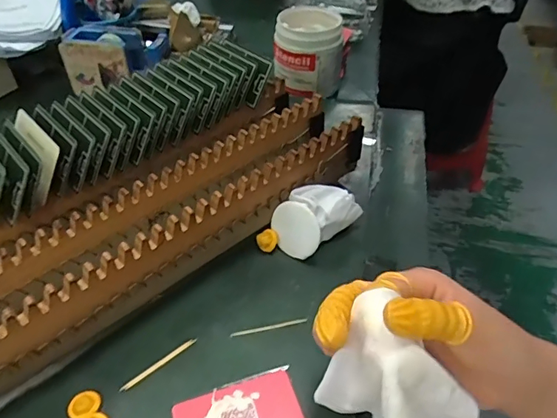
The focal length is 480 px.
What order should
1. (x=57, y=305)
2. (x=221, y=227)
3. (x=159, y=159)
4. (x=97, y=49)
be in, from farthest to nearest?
(x=97, y=49) → (x=159, y=159) → (x=221, y=227) → (x=57, y=305)

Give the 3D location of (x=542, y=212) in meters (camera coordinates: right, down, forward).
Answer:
(0.857, 0.011, 1.554)

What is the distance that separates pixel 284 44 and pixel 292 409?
1.514 feet

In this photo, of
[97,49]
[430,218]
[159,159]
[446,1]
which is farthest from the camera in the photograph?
[430,218]

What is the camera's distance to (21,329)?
0.315m

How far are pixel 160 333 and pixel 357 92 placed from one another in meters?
0.448

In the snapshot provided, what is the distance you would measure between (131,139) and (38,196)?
0.089 m

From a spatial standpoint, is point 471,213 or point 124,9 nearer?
point 124,9

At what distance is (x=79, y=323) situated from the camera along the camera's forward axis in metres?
0.346

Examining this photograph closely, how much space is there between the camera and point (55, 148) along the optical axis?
0.385 meters

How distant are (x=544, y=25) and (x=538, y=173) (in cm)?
78.9

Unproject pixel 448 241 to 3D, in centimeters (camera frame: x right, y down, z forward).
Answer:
(51.7, 10.0, 145.4)

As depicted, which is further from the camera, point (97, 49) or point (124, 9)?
point (124, 9)

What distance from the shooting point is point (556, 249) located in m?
1.461

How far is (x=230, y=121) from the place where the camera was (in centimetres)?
49.1

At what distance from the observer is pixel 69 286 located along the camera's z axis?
0.328 meters

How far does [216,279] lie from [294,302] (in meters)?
0.072

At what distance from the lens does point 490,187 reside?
164.3cm

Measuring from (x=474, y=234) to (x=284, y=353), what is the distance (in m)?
1.264

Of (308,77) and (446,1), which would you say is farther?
(446,1)

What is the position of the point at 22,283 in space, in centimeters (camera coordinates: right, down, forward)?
(-19.3, 5.6, 36.1)

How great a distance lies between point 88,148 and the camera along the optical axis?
39.7 cm

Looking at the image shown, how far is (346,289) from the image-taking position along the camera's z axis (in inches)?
10.88
